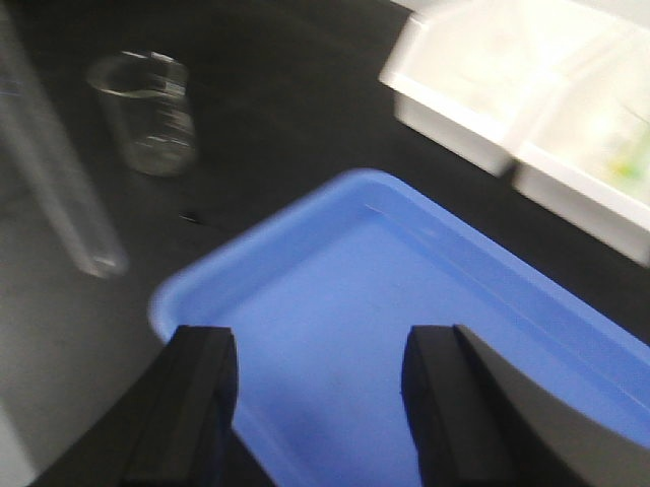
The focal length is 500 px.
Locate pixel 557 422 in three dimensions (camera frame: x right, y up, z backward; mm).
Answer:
(34, -29, -75)

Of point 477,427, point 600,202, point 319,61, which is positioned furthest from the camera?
point 319,61

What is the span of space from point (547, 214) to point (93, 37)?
0.637 meters

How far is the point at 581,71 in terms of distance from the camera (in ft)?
1.665

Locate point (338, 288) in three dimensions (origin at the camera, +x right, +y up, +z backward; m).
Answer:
(0.011, -0.051, -0.429)

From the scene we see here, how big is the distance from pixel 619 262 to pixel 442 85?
10.97 inches

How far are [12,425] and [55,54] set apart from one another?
515mm

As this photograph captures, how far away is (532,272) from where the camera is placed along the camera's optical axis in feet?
1.326

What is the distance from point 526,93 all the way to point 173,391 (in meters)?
0.475

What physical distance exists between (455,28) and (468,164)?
0.164 meters

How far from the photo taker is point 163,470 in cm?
7.1

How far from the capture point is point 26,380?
0.356m

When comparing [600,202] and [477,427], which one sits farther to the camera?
[600,202]

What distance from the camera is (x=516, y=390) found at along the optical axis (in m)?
0.084

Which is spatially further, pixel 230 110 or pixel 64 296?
pixel 230 110

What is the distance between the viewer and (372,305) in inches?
16.50

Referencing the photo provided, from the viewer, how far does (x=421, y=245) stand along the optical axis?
458 mm

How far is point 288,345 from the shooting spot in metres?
0.386

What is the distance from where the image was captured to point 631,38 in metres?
0.585

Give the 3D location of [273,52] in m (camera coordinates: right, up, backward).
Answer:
(-0.075, 0.253, -0.723)

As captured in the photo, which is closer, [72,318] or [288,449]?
[288,449]

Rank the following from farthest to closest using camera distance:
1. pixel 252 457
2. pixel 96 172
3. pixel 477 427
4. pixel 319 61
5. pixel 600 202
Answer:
1. pixel 319 61
2. pixel 96 172
3. pixel 600 202
4. pixel 252 457
5. pixel 477 427

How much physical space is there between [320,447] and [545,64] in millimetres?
530
